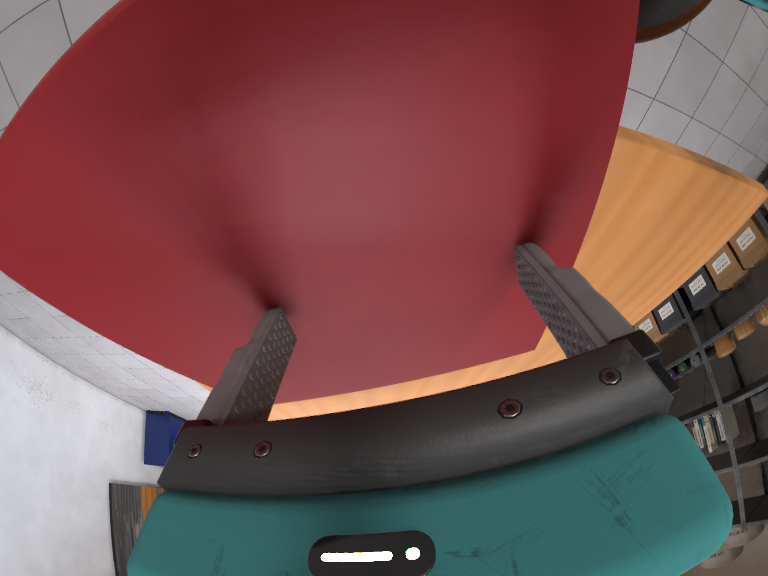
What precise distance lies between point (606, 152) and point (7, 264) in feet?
0.876

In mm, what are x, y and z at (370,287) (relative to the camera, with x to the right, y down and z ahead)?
(-6, 0, 153)

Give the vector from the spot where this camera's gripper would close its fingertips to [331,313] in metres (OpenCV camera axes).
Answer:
(-0.033, 0.009, 0.016)

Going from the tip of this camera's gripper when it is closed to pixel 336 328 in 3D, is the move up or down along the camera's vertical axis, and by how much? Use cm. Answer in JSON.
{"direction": "down", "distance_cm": 1.9}

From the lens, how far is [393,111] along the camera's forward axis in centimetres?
8.0

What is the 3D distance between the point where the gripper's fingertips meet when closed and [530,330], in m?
0.135

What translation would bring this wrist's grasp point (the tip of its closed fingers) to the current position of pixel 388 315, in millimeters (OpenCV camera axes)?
(-4, 11, 27)

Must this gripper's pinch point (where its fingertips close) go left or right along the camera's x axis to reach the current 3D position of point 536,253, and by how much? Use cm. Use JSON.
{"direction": "right", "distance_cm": 5.5}

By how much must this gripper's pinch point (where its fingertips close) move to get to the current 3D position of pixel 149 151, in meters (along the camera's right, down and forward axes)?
(-0.074, -0.043, -0.078)

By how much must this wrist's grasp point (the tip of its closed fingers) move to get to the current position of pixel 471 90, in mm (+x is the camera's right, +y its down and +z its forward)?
(16, -56, -76)

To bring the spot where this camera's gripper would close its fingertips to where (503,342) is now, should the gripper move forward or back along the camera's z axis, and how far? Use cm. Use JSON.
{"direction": "forward", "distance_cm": 9.4}

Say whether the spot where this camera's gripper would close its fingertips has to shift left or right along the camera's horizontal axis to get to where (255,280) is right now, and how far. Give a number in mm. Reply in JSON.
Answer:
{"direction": "left", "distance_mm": 61}

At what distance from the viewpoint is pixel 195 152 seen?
0.260 ft

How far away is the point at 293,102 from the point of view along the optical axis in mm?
74

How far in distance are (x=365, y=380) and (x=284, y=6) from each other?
264 mm

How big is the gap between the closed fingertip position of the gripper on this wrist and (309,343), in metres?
0.074

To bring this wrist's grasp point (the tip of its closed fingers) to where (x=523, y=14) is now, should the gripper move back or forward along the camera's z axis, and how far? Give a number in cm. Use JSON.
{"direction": "back", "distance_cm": 9.5}

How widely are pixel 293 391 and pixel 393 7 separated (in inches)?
11.25

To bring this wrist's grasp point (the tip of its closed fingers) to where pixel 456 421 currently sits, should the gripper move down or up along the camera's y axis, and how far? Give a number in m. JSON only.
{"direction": "down", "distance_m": 0.020}

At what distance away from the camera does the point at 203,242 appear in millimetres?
111
